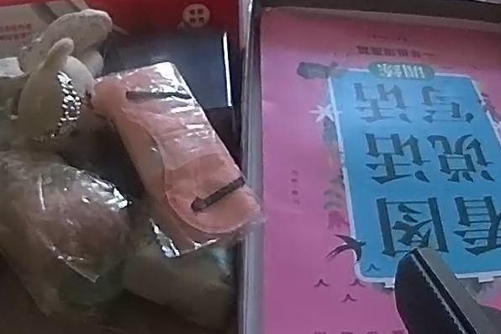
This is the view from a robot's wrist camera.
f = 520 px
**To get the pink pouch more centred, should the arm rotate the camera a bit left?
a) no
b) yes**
b) yes

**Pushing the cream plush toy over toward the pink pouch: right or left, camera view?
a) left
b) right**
b) right

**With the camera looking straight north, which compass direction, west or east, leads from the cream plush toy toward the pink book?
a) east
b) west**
a) east

